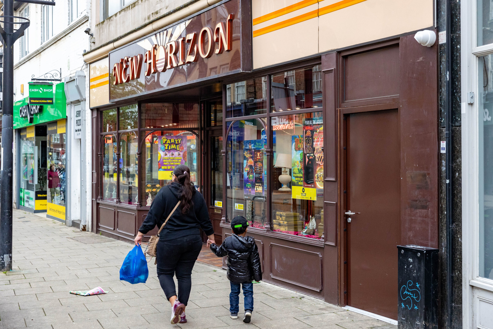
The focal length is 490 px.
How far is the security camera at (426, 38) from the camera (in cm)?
498.4
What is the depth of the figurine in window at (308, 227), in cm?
685.5
